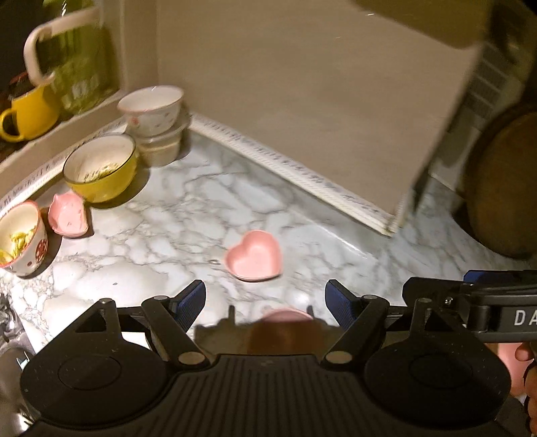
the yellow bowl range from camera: 38.3 cm
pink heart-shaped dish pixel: 254,255
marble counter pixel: 161,235
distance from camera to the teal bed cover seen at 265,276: teal bed cover not visible
